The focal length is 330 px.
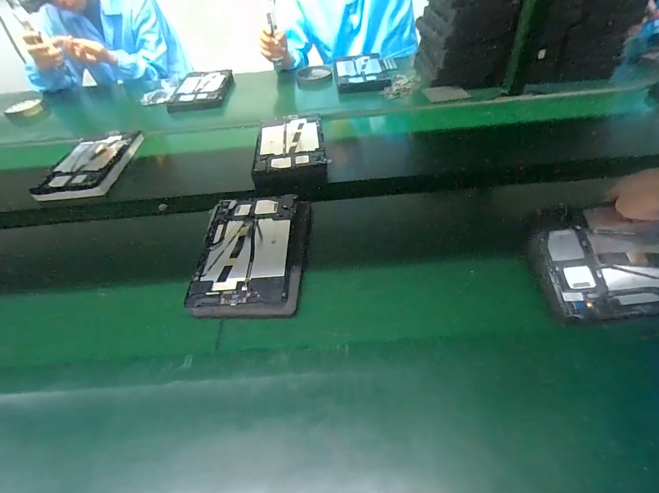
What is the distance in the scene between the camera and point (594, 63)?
0.874 m

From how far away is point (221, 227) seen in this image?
57.7 centimetres

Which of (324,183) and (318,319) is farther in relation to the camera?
(324,183)

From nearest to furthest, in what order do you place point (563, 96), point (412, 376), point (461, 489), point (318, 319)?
1. point (461, 489)
2. point (412, 376)
3. point (318, 319)
4. point (563, 96)

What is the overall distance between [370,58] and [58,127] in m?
1.044

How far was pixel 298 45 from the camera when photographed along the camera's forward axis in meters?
1.166

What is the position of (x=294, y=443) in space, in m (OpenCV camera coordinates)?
(-0.037, 0.208, 0.345)

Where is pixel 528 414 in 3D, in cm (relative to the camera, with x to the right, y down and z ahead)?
(20.9, 17.7, 34.3)

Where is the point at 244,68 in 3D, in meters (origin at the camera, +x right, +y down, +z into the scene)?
(-0.372, -0.779, 1.428)

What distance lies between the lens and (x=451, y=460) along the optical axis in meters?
0.324

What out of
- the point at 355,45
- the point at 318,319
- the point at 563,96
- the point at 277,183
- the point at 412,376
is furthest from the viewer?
the point at 355,45

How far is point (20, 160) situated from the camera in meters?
1.078

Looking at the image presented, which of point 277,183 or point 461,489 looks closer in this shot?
point 461,489

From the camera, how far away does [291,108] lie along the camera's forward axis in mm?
1138

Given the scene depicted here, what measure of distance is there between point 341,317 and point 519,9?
0.830 m

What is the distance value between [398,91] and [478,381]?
31.38 inches

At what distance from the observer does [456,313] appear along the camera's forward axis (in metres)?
0.432

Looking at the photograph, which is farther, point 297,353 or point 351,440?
point 297,353

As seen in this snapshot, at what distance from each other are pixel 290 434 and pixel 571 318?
35.7 centimetres

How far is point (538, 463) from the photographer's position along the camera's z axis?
0.320m

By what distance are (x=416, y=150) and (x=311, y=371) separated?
0.739 metres

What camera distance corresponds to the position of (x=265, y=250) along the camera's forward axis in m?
0.535

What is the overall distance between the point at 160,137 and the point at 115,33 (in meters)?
0.526
